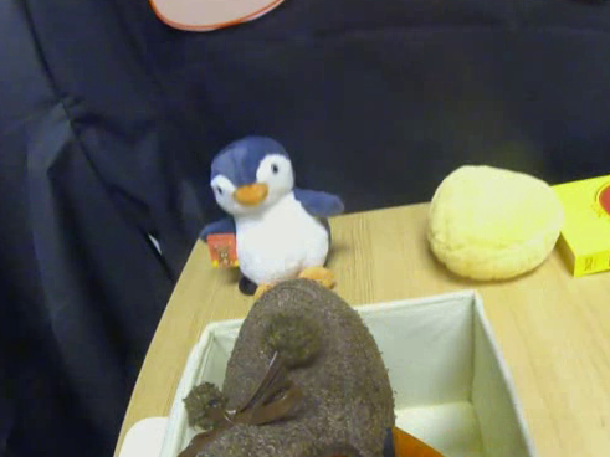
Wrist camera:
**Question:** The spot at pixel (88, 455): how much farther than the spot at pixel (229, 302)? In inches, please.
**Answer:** 4.4 inches

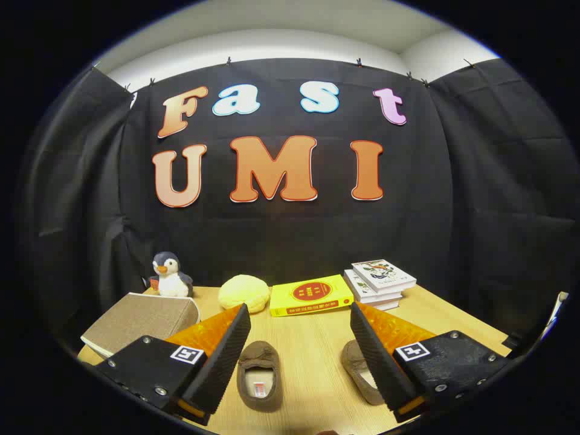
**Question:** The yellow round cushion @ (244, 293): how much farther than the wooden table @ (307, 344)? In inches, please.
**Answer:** 5.6 inches

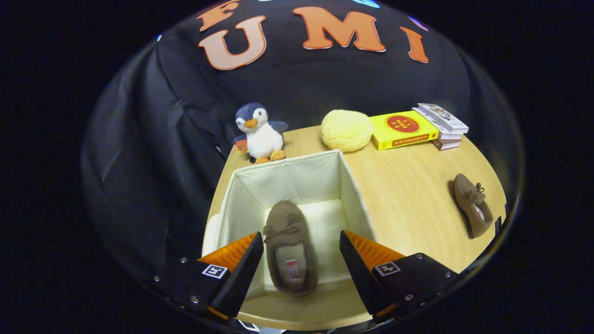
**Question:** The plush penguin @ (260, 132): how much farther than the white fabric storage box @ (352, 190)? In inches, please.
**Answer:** 9.4 inches

